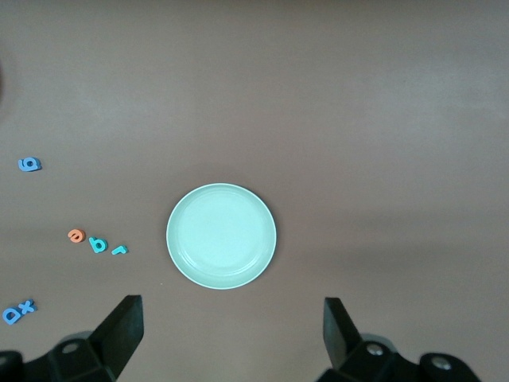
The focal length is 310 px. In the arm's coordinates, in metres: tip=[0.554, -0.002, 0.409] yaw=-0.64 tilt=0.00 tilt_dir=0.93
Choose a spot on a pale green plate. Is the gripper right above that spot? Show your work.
Pale green plate: pixel (221, 227)
Spot straight below the gripper: (248, 200)
Error right in the image ~ -0.051 m
Error up in the image ~ -0.050 m
Image right, in the arm's axes = (cos(yaw), sin(yaw)) = (cos(-0.64), sin(-0.64)) = (0.802, -0.597)
Image up, in the arm's axes = (-sin(yaw), cos(yaw)) = (0.597, 0.802)
Move = error right * image right + error up * image up = -0.051 * (0.802, -0.597) + (-0.050) * (0.597, 0.802) = (-0.071, -0.010) m
New position = tip + move = (0.554, -0.002) + (-0.071, -0.010) = (0.483, -0.012) m
Distance to move = sqrt((-0.071)**2 + (-0.010)**2) = 0.072 m
Lined up (within 0.02 m)? 0.072 >= 0.02, so no
